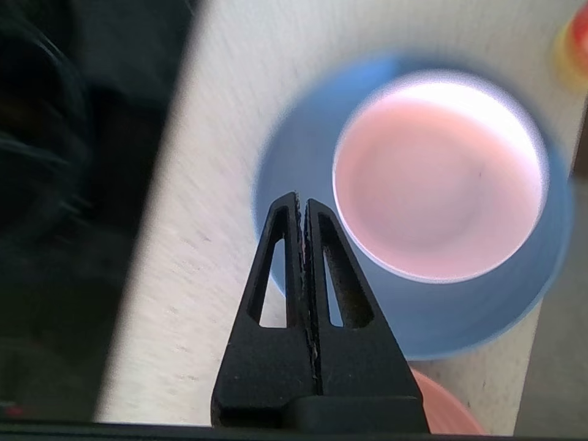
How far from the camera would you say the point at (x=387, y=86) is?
About 29 centimetres
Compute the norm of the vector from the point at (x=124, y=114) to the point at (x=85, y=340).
About 17 centimetres
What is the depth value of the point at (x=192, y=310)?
About 27 centimetres
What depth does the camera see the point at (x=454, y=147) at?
About 28 centimetres
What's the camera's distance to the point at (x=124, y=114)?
About 29 centimetres
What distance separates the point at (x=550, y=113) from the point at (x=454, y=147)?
About 8 centimetres
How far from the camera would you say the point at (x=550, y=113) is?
About 30 centimetres
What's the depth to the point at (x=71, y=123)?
About 29 centimetres
